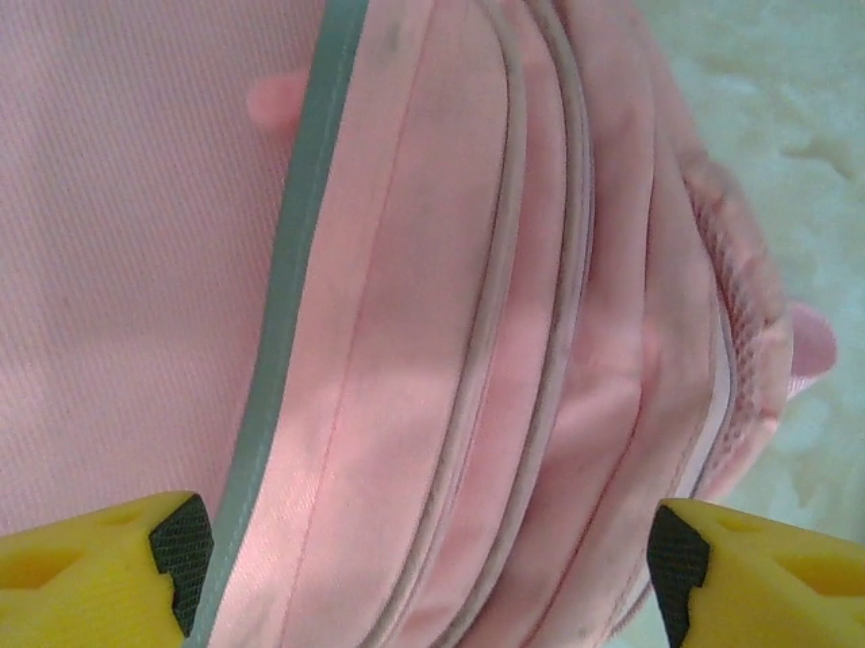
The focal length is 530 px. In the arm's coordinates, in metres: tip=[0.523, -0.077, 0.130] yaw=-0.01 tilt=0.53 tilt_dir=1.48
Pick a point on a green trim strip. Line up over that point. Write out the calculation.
Green trim strip: pixel (262, 428)
Going straight down, the gripper lands at: (430, 469)
Gap right in the picture ≈ -0.040 m
Gap up in the picture ≈ 0.012 m
Picture right, in the arm's axes = (cos(yaw), sin(yaw)) = (cos(-0.01), sin(-0.01)) = (1.000, -0.010)
Picture up, in the arm's axes = (-sin(yaw), cos(yaw)) = (0.010, 1.000)
Move = gap right × picture right + gap up × picture up = -0.040 × (1.000, -0.010) + 0.012 × (0.010, 1.000) = (-0.040, 0.012) m
New position = tip + move = (0.523, -0.077) + (-0.040, 0.012) = (0.483, -0.065) m
Distance to move = √((-0.040)² + 0.012²) = 0.042 m
Lined up before moving (within 0.02 m)? 0.042 ≥ 0.02, so no
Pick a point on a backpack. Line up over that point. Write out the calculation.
Backpack: pixel (530, 334)
Going straight down, the gripper lands at: (430, 469)
Gap right in the picture ≈ 0.029 m
Gap up in the picture ≈ 0.035 m
Picture right, in the arm's axes = (cos(yaw), sin(yaw)) = (cos(-0.01), sin(-0.01)) = (1.000, -0.010)
Picture up, in the arm's axes = (-sin(yaw), cos(yaw)) = (0.010, 1.000)
Move = gap right × picture right + gap up × picture up = 0.029 × (1.000, -0.010) + 0.035 × (0.010, 1.000) = (0.029, 0.035) m
New position = tip + move = (0.523, -0.077) + (0.029, 0.035) = (0.552, -0.042) m
Distance to move = √(0.029² + 0.035²) = 0.045 m
Lined up before moving (within 0.02 m)? 0.045 ≥ 0.02, so no
